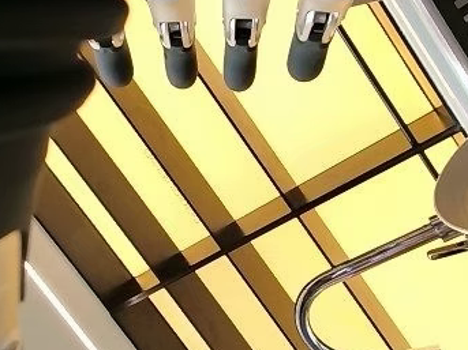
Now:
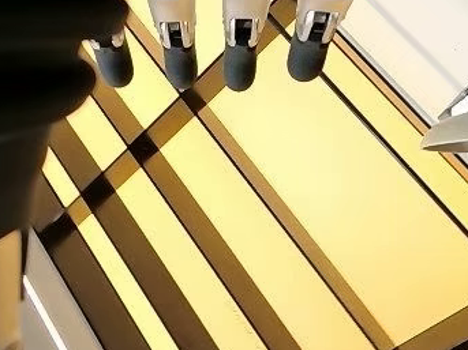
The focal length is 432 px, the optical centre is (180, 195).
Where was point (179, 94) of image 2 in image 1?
out of view
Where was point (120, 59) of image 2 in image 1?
on the gripper
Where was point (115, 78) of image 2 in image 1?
on the gripper
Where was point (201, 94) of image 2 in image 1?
out of view
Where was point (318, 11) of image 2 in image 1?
on the gripper
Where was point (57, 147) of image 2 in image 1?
out of view
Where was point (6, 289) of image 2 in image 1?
on the gripper
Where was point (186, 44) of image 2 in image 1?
on the gripper
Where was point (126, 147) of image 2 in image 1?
out of view
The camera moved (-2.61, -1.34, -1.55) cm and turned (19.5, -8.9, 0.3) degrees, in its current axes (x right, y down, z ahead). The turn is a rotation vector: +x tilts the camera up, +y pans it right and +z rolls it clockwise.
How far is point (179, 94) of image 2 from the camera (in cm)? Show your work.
Match in image 1: out of view, so can't triangulate
Depth ≈ 75.1 cm
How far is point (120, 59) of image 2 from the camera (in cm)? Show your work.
Match in image 1: it moves with the camera, so can't triangulate
Depth ≈ 15.0 cm
